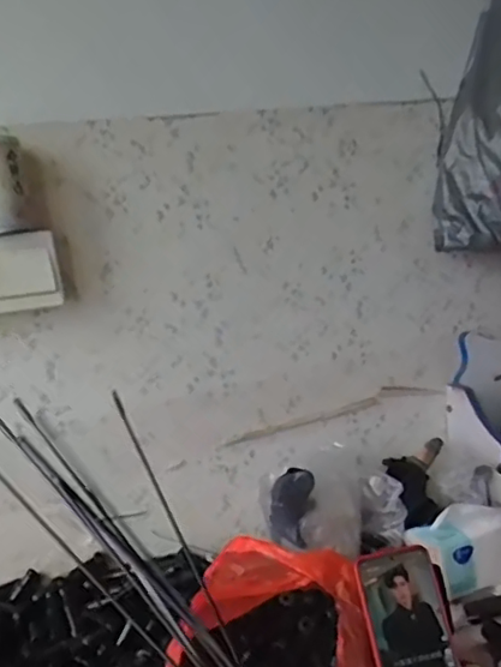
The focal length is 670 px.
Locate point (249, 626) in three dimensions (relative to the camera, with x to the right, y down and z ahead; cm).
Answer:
(-0.2, 33.7, 73.6)

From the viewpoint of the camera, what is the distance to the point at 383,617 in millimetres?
603

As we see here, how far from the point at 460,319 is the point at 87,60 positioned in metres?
0.810

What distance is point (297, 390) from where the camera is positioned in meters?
0.965

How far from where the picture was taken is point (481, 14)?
1.009 metres

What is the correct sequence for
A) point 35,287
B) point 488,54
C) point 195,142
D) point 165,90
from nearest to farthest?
1. point 35,287
2. point 195,142
3. point 488,54
4. point 165,90

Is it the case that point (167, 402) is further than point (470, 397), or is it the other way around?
point (470, 397)

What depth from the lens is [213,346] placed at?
3.031 ft

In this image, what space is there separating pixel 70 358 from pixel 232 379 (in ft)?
0.718

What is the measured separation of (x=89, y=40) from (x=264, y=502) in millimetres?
883

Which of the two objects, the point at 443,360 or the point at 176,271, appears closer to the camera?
the point at 176,271

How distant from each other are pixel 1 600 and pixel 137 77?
0.901 metres

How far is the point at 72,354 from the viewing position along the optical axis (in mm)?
856

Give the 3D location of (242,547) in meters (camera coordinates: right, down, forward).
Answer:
(-0.009, 0.234, 0.709)

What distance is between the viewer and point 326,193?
0.966 metres

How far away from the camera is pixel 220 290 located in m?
0.918

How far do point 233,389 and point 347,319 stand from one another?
7.93 inches

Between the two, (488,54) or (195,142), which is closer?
(195,142)

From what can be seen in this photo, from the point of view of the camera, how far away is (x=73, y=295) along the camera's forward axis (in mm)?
850

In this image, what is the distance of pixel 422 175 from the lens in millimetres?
1021

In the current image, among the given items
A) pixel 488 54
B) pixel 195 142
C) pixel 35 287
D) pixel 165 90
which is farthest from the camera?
pixel 165 90

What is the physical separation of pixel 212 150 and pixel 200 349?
258 millimetres

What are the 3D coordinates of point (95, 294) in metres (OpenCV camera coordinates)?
(-0.193, -0.046, 0.859)
